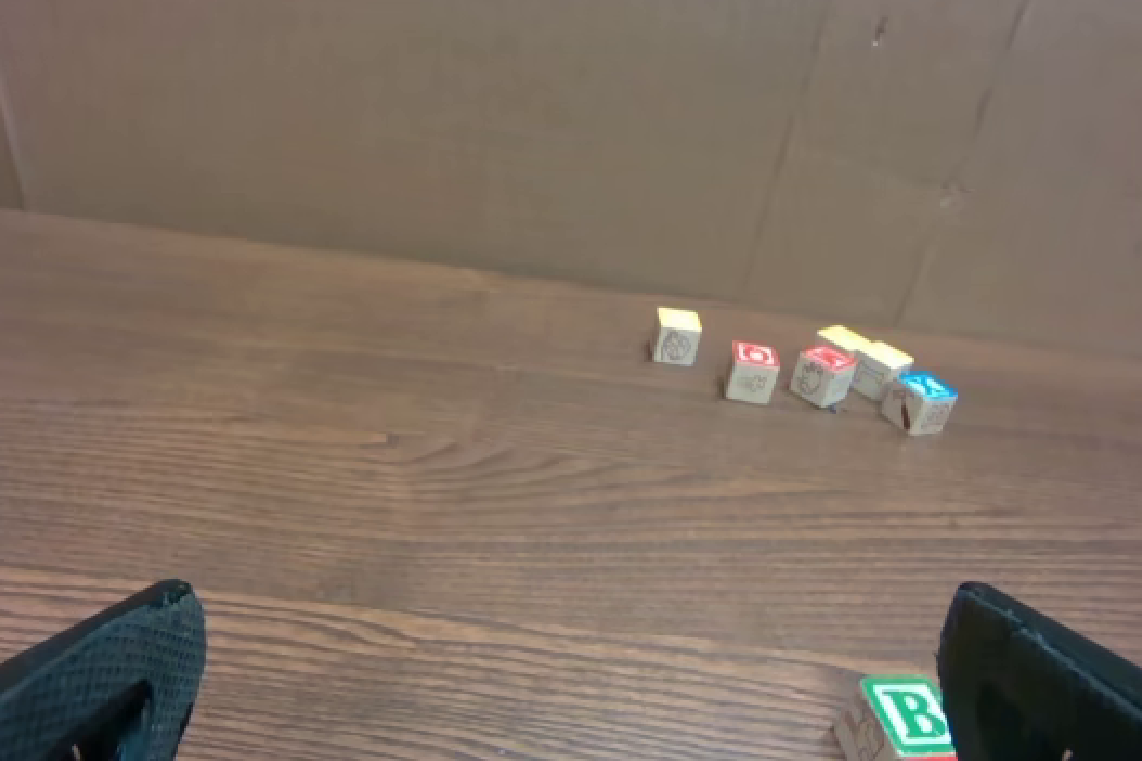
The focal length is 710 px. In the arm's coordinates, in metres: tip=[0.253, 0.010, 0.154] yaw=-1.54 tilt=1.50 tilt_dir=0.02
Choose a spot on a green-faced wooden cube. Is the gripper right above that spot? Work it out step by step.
Green-faced wooden cube: at (893, 727)
Spot straight below the gripper: below the image
Gap right in the image ≈ 0.137 m
Gap up in the image ≈ 0.085 m
Image right, in the arm's axes = (cos(yaw), sin(yaw)) = (cos(-1.54), sin(-1.54)) = (0.031, -1.000)
Image up, in the arm's axes = (-sin(yaw), cos(yaw)) = (1.000, 0.031)
Move = gap right · image right + gap up · image up = 0.137 · (0.031, -1.000) + 0.085 · (1.000, 0.031) = (0.089, -0.134) m
Goal = tip + move = (0.253, 0.010) + (0.089, -0.134) = (0.342, -0.124) m
Distance to move = √(0.089² + (-0.134)²) = 0.161 m
Lined up (within 0.02 m)? 0.161 ≥ 0.02, so no
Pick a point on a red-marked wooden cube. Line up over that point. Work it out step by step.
Red-marked wooden cube: at (755, 371)
Spot straight below the gripper: below the image
Gap right in the image ≈ 0.149 m
Gap up in the image ≈ 0.344 m
Image right, in the arm's axes = (cos(yaw), sin(yaw)) = (cos(-1.54), sin(-1.54)) = (0.031, -1.000)
Image up, in the arm's axes = (-sin(yaw), cos(yaw)) = (1.000, 0.031)
Move = gap right · image right + gap up · image up = 0.149 · (0.031, -1.000) + 0.344 · (1.000, 0.031) = (0.349, -0.138) m
Goal = tip + move = (0.253, 0.010) + (0.349, -0.138) = (0.602, -0.128) m
Distance to move = √(0.349² + (-0.138)²) = 0.375 m
Lined up before the move (within 0.02 m)? 0.375 ≥ 0.02, so no
